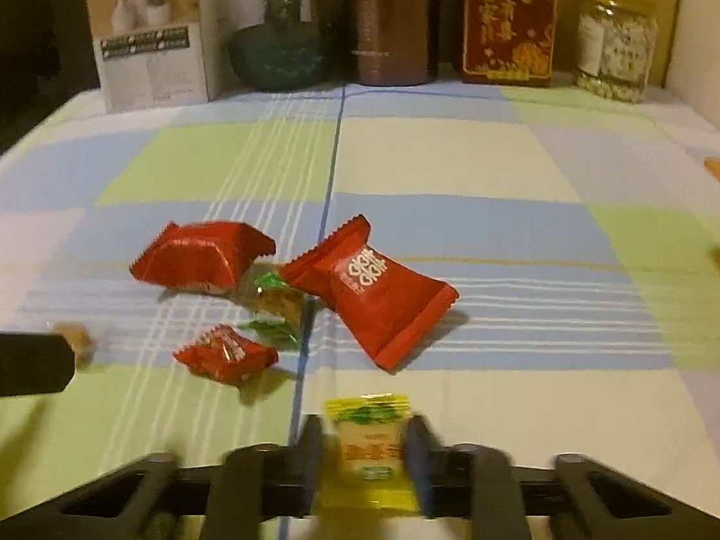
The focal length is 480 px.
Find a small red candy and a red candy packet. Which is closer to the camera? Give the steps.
Small red candy: at (224, 356), depth ≈ 18.6 cm
Red candy packet: at (209, 258), depth ≈ 22.1 cm
Depths: 18.6 < 22.1
Answer: small red candy
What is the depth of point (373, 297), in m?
0.199
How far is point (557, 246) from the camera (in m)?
0.259
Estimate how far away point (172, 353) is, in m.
0.196
